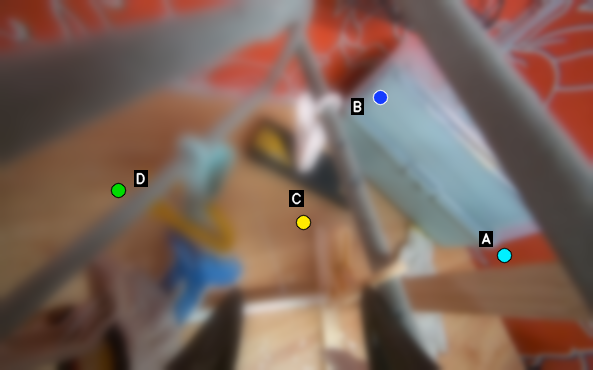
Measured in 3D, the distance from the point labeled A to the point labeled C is 57.4 cm.
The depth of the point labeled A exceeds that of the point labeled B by 17.8 cm.
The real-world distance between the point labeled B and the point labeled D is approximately 43.5 cm.
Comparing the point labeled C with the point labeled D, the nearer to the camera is the point labeled D.
